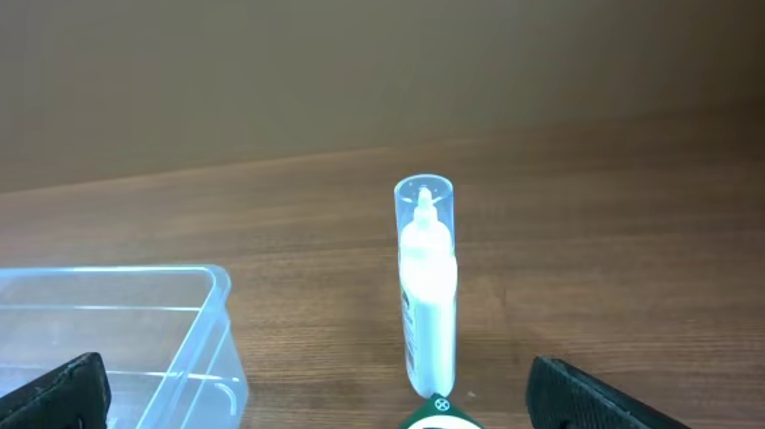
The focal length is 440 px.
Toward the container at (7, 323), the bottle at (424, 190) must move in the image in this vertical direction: down.
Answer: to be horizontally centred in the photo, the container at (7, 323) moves right.
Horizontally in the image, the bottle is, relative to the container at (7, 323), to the right.
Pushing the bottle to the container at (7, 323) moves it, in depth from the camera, farther
